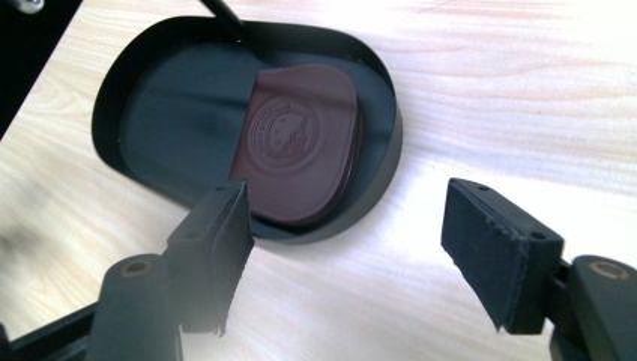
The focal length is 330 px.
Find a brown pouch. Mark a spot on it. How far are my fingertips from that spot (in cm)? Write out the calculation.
Where the fingertips would meet: pixel (343, 199), depth ≈ 11.2 cm
Brown pouch: pixel (298, 143), depth ≈ 21.1 cm
Forward = object depth − fingertip depth = 21.1 − 11.2 = 9.9 cm
Right of the fingertips ≈ -2.2 cm
Down from the fingertips ≈ -3.0 cm
Distance = √(forward² + right² + down²) = √(9.9² + (-2.2)² + (-3.0)²) = 10.6 cm
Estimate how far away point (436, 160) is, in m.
0.20
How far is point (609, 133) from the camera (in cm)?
17.3
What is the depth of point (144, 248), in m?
0.27
